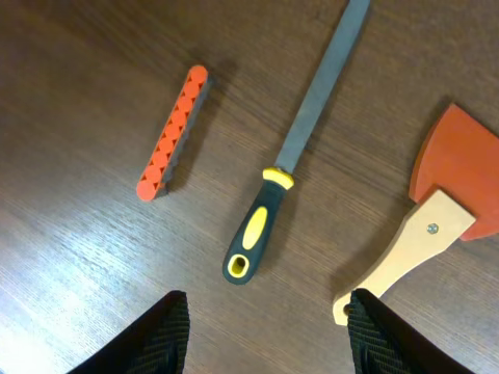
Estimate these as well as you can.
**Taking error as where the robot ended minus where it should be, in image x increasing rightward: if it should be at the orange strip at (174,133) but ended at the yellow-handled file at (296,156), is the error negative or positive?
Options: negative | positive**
positive

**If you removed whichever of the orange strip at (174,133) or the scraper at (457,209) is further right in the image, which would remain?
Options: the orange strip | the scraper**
the orange strip

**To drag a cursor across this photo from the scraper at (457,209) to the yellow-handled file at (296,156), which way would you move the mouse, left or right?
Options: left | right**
left

